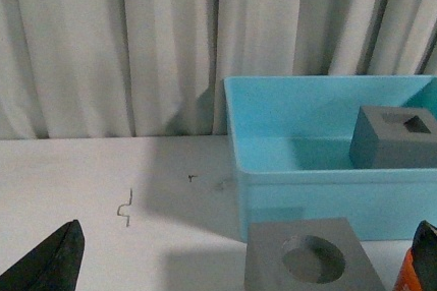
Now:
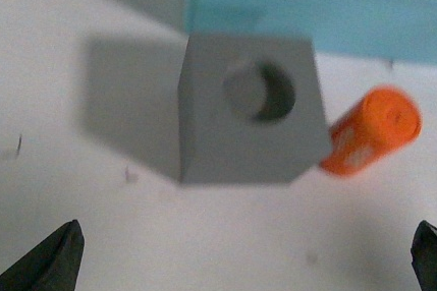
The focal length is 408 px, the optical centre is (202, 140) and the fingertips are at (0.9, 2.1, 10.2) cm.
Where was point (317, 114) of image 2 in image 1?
[367, 269]
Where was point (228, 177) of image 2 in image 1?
out of view
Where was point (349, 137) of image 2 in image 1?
out of view
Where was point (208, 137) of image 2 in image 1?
out of view
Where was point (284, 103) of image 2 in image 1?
[337, 267]
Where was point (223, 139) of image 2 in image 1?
out of view
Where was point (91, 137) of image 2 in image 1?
out of view
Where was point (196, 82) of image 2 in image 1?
[259, 256]
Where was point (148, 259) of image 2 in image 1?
out of view
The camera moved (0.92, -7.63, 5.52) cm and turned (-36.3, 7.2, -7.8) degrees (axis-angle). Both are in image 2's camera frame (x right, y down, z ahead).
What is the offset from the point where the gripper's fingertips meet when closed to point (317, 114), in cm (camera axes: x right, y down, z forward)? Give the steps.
Match in image 1: (367, 269)
Lens distortion: small
Corrected for the turn = (367, 269) rotated by (36.3, -7.2, 7.8) degrees = (307, 20)
Parallax in y = 20 - 114 = -94 px
Pixels from centre = 20 - 140 = -120 px
Depth = (focal length * move down - pixels from centre * move ahead) / parallax = (408 * (-7.63) - (-120) * 5.52) / (-94) = (-3113.04 - (-662.4)) / (-94) = -2450.64 / (-94) = 26.1 cm
Right of the camera = (x - centre x) * depth / focal length = (317 - 202) * 26.1 / 408 = 7.4 cm
Down from the camera = (y - centre y) * depth / focal length = (114 - 140) * 26.1 / 408 = -1.7 cm
Offset = (right, down, depth) - fingertips = (7.4, -1.7, 26.1) - (0.9, 2.1, 10.2) = (6.5, -3.8, 15.9) cm
Between the fingers? no
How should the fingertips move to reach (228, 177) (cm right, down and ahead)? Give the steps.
Match in image 1: out of view, so can't triangulate
Depth by eye ≈ 30.1 cm
Right of the camera = (x - centre x) * depth / focal length = (228 - 202) * 30.1 / 408 = 1.9 cm
Down from the camera = (y - centre y) * depth / focal length = (177 - 140) * 30.1 / 408 = 2.7 cm
Offset = (right, down, depth) - fingertips = (1.9, 2.7, 30.1) - (0.9, 2.1, 10.2) = (1.0, 0.6, 19.9) cm
Between the fingers? no
